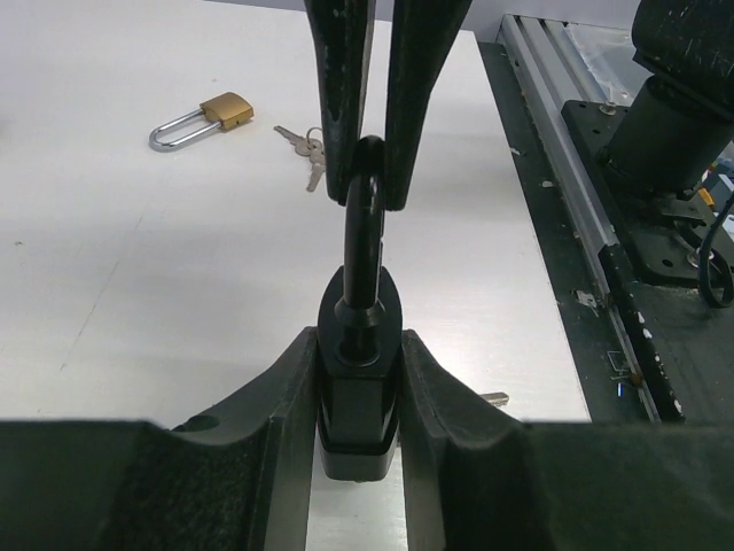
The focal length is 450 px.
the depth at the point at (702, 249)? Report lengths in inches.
I'd say 9.8 inches.
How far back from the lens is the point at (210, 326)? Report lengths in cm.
Somewhere near 21.5 centimeters.
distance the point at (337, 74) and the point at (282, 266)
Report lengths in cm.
Around 16.7 centimeters.
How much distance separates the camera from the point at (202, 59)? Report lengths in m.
Estimated at 0.386 meters.
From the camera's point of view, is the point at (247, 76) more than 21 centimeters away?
yes
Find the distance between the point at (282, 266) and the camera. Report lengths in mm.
244 millimeters or so.
